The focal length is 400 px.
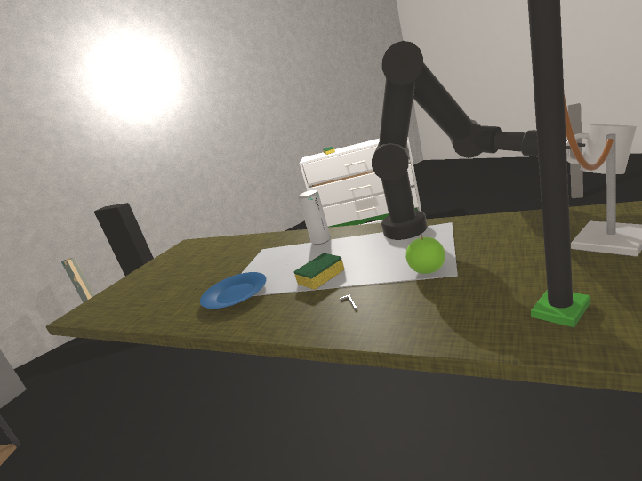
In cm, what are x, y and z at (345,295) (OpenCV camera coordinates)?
(4.6, 10.5, 75.6)

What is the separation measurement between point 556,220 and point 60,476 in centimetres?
206.9

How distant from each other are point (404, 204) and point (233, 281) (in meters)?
0.43

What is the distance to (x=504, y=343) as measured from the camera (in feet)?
1.74

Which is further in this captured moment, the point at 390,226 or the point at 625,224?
the point at 390,226

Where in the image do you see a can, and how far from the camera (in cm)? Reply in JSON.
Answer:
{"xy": [314, 217], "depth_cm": 99.2}

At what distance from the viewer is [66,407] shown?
2.10 m

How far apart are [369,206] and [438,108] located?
1.74 m

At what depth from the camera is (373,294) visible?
2.401 feet

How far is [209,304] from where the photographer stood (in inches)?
33.09

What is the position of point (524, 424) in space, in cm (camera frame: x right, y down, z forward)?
(67.8, 61.5, 133.2)

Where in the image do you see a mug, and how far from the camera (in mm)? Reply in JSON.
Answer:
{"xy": [599, 142], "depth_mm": 754}

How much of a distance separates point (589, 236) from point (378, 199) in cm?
190.6

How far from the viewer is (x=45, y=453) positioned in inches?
71.36

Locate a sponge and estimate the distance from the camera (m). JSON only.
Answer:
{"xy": [319, 270], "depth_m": 0.805}

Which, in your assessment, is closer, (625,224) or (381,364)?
(381,364)

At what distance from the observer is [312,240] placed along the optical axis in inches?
40.33

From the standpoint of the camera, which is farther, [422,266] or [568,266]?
[422,266]

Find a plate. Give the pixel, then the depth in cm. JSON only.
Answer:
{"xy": [233, 290], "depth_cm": 89.4}

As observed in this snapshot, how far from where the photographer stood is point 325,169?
2589mm

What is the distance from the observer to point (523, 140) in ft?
2.80
